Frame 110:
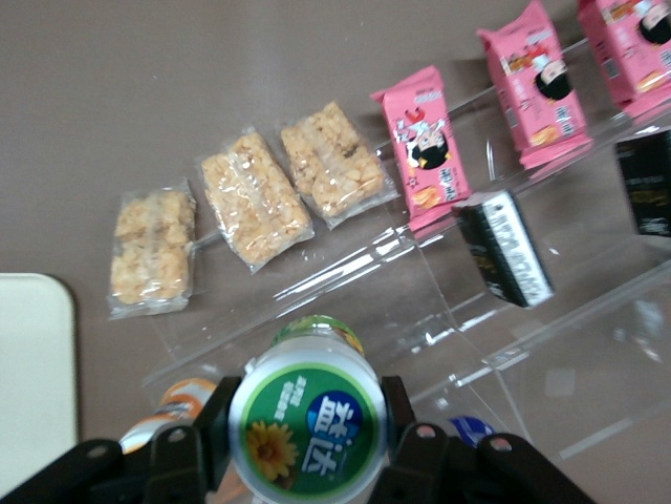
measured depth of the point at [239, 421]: 13 cm
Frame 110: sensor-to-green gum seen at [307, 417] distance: 13 cm
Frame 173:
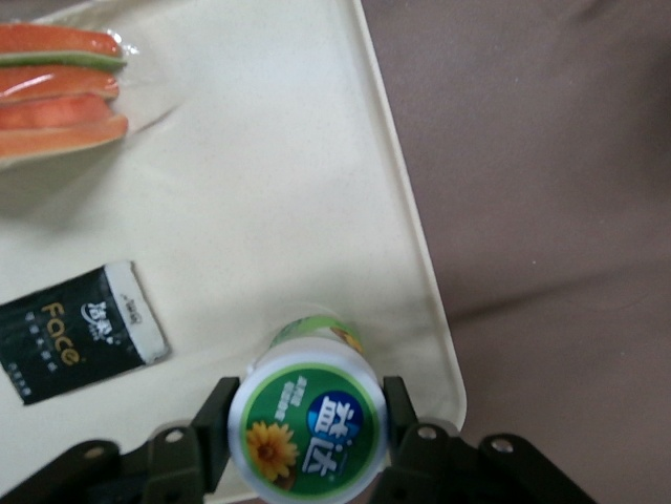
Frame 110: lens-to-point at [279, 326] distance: 39 cm
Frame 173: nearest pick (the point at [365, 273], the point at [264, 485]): The point at [264, 485]
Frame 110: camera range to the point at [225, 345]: 39 cm
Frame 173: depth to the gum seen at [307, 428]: 13 cm
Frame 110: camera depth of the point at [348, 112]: 38 cm
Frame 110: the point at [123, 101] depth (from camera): 37 cm
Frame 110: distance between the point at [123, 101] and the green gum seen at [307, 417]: 36 cm
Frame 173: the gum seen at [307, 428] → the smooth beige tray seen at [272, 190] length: 12 cm
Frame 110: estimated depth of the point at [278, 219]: 33 cm
